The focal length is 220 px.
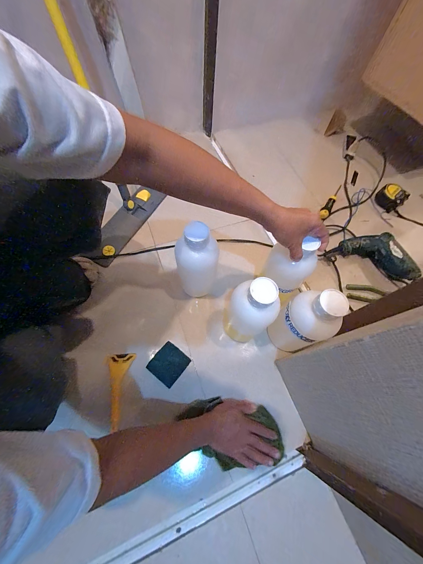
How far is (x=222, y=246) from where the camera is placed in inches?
25.74

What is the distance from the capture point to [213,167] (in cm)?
29.8

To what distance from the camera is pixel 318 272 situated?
2.271ft

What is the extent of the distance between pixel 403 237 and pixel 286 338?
63.6 cm

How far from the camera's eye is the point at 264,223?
34.2cm

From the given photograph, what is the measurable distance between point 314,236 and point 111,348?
49.9 cm

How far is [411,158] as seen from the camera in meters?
0.91

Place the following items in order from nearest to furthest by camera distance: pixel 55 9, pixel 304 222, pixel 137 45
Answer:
pixel 304 222 < pixel 55 9 < pixel 137 45

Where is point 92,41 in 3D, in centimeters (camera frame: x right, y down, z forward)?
(-29.2, -58.8, 53.4)

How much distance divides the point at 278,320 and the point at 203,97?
945mm

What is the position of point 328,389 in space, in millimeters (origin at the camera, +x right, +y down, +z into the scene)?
(186, 170, 347)

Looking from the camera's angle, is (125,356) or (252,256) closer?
(125,356)

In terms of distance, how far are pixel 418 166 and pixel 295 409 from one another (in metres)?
1.11

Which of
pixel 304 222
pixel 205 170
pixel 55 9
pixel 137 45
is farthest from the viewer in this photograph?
pixel 137 45

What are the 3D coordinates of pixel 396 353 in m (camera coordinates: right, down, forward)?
(0.179, 0.069, 0.211)

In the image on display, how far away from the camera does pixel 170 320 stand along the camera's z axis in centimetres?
55.9

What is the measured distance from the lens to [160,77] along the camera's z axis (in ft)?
2.79

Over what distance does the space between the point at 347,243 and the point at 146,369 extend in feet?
2.23

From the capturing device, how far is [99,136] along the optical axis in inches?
8.49

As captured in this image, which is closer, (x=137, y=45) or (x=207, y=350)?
(x=207, y=350)

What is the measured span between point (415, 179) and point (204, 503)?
4.213ft

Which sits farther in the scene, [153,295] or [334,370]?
[153,295]

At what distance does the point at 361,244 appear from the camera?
68.6cm
